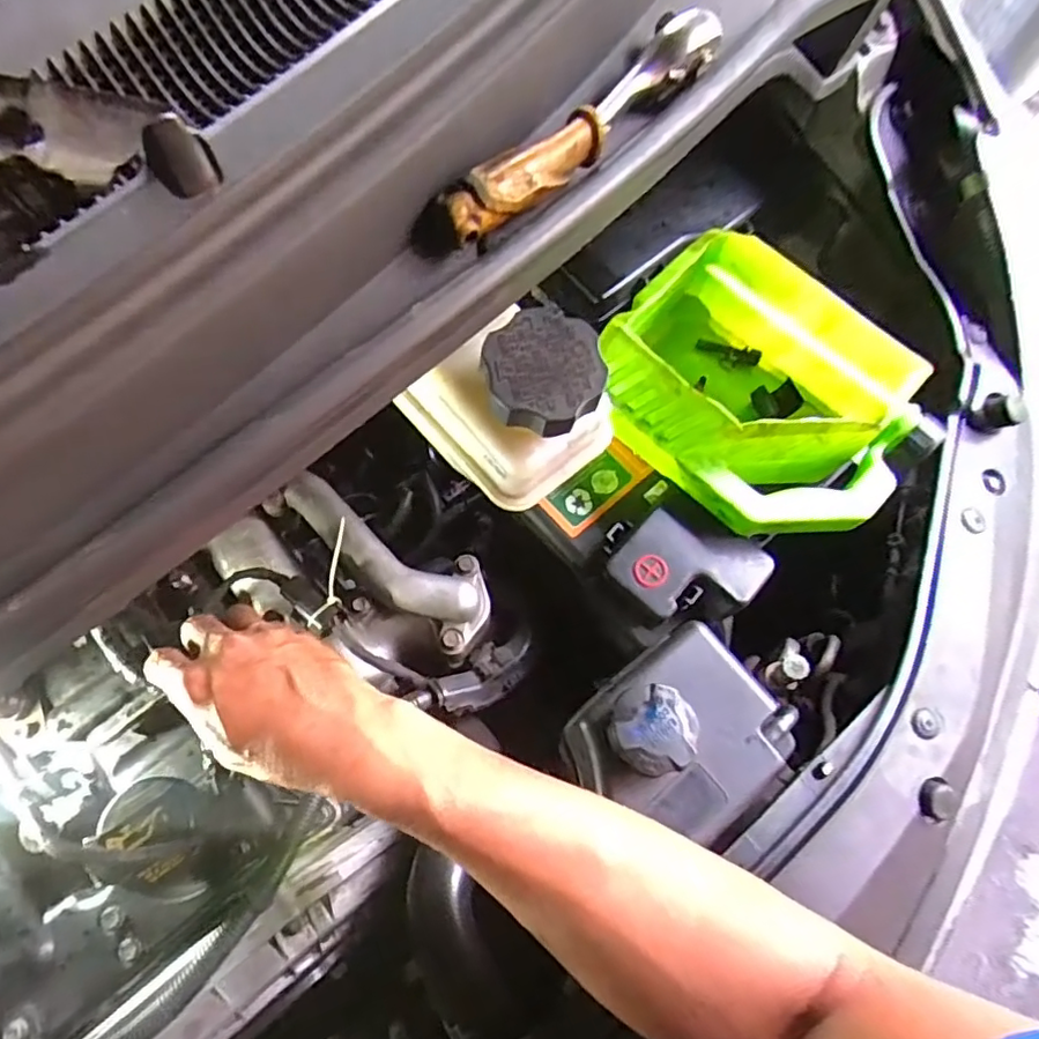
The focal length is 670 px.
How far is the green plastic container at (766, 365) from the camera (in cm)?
48.0
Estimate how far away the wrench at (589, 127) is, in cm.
30.5
